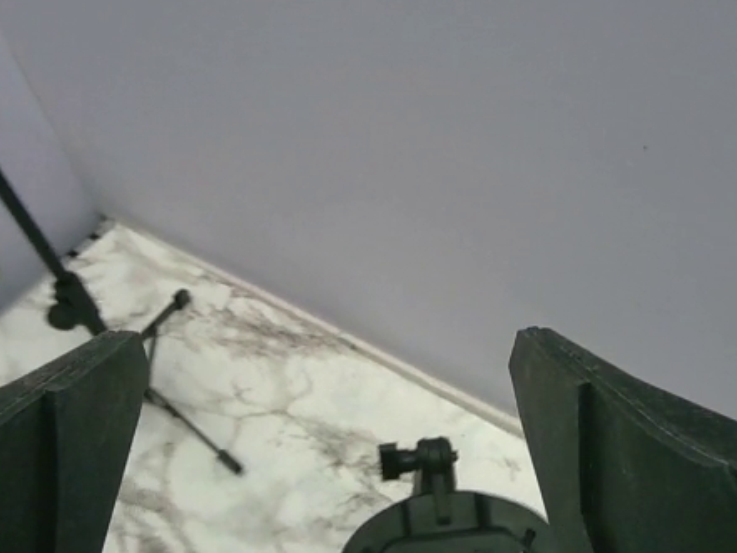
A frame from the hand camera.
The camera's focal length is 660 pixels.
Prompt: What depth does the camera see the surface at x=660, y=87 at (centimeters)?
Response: Roughly 27.7 centimeters

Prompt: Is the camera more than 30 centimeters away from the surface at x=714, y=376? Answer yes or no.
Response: Yes

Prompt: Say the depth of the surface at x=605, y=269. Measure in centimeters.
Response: Roughly 36.4 centimeters

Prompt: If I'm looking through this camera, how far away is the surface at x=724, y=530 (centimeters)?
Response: Roughly 6.8 centimeters

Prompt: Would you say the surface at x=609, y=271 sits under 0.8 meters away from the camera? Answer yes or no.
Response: Yes

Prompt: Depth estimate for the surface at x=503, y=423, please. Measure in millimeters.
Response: Roughly 515 millimeters

